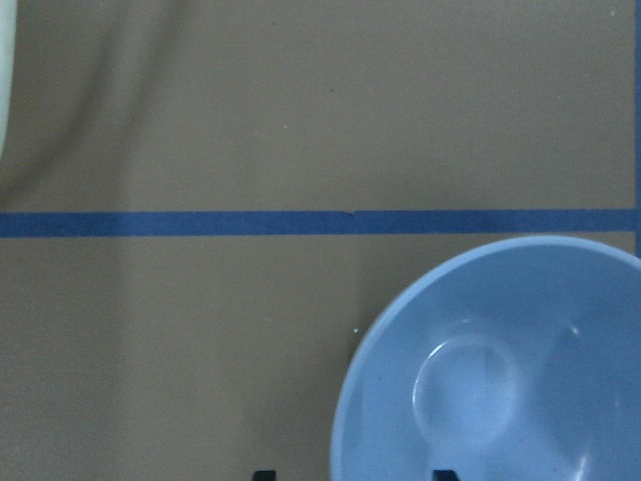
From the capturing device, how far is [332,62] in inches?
7.47

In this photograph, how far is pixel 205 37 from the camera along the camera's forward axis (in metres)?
0.18

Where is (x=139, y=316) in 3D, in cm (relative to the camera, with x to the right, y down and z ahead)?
(-7.2, 2.9, 18.5)

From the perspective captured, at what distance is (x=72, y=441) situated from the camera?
0.18 m

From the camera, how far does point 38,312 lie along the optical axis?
18.2cm

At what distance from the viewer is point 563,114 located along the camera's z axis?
198 millimetres

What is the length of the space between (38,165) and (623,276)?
0.707 ft

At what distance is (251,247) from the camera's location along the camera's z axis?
7.41 inches

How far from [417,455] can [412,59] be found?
0.16 m

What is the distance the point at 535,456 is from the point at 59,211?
0.21 m

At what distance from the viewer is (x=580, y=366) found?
0.599ft

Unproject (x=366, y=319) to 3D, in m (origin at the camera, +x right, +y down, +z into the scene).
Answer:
(0.019, 0.032, 0.193)

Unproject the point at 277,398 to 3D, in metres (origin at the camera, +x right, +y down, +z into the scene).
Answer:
(-0.017, 0.064, 0.190)

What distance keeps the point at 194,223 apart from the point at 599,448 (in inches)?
7.16

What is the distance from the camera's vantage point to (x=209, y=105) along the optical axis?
0.19 meters

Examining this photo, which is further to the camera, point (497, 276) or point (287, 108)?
point (287, 108)

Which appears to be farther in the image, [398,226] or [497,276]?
[398,226]

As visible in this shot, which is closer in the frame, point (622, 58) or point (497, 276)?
point (497, 276)

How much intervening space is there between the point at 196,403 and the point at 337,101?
135mm

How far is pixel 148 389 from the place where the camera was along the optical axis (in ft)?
0.61

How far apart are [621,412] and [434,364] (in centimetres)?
7.2
